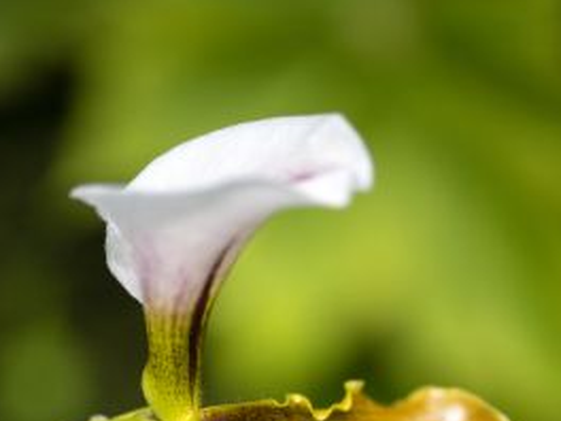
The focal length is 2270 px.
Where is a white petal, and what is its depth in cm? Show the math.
Pixel: (222, 200)
Edges: (107, 258), (355, 132)
Apparent span = √((355 - 107)² + (258 - 132)²) = 278 px
Actual span ≈ 2.7 cm
Distance from the camera = focal length × actual span / apparent span = 2270 × 2.7 / 278 = 22.0 cm
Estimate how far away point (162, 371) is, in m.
0.248
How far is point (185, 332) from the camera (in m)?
0.246
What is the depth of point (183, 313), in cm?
24.3
